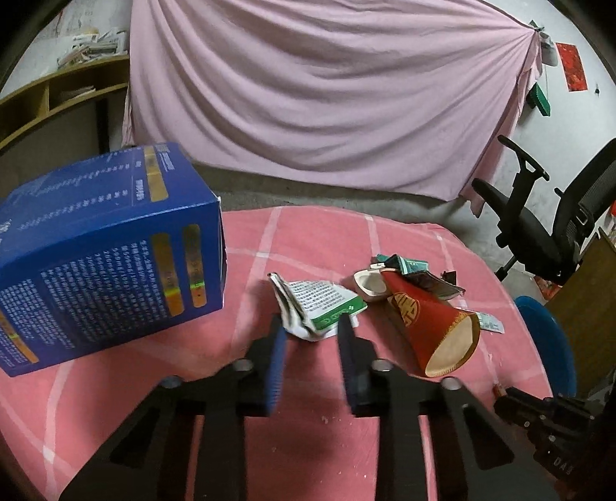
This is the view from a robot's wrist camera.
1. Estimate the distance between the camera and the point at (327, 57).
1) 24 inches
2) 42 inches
1)
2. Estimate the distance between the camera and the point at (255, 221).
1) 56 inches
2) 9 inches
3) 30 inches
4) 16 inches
2)
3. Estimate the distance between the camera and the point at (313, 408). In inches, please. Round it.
4 inches
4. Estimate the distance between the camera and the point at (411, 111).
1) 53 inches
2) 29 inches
2)
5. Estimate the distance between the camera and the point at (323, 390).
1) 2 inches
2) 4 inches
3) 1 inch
2)
